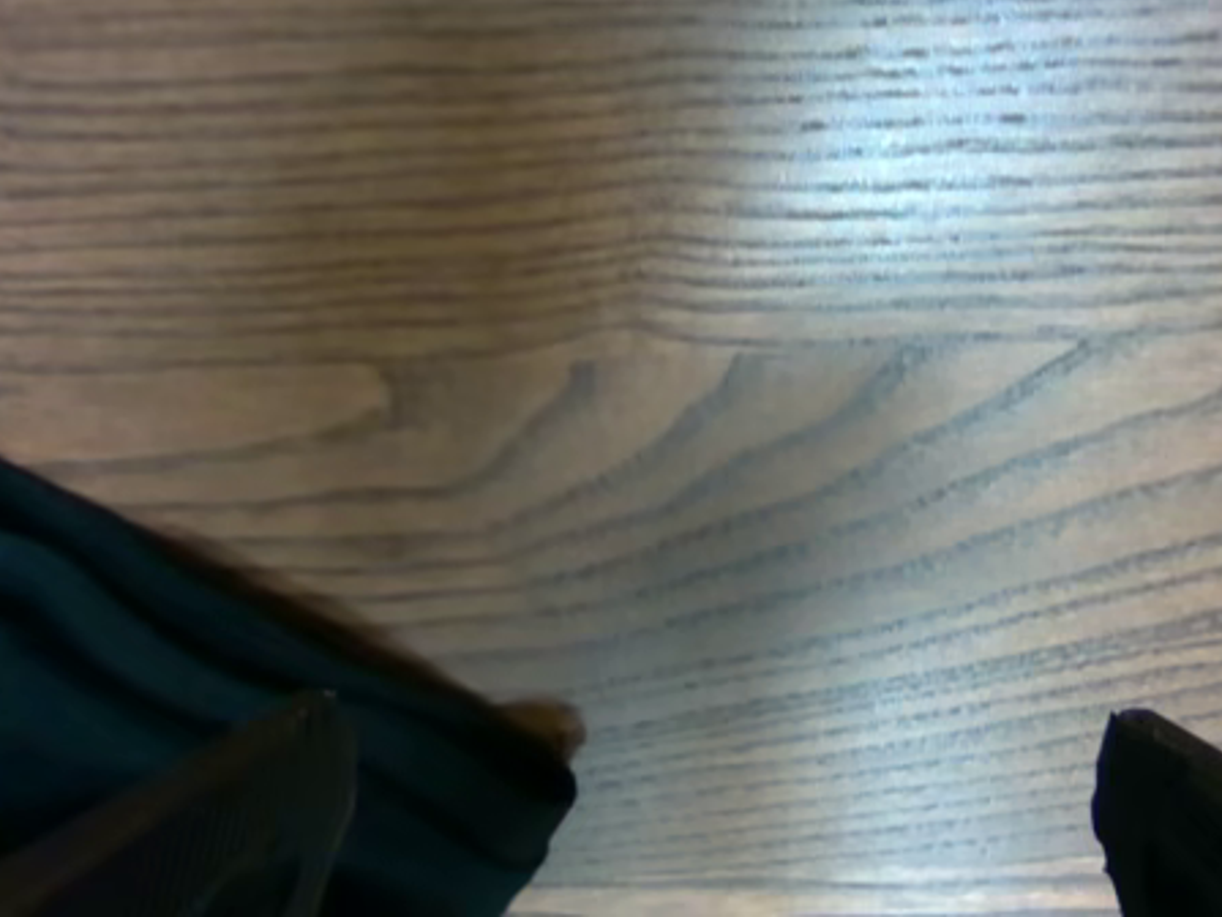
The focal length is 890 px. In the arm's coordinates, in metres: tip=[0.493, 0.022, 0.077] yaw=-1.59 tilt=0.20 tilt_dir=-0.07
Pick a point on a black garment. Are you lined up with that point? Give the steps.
Black garment: at (64, 659)
Going straight down, the gripper lands at: (723, 494)
Offset right in the picture ≈ -0.127 m
Offset up in the picture ≈ -0.030 m
Picture right, in the arm's axes = (cos(yaw), sin(yaw)) = (cos(-1.59), sin(-1.59)) = (-0.019, -1.000)
Picture up, in the arm's axes = (-sin(yaw), cos(yaw)) = (1.000, -0.019)
Move = offset right × picture right + offset up × picture up = -0.127 × (-0.019, -1.000) + (-0.030) × (1.000, -0.019) = (-0.028, 0.128) m
Target = tip + move = (0.493, 0.022) + (-0.028, 0.128) = (0.465, 0.150) m
Distance to move = √((-0.028)² + 0.128²) = 0.131 m
Lined up (within 0.02 m)? 0.131 ≥ 0.02, so no
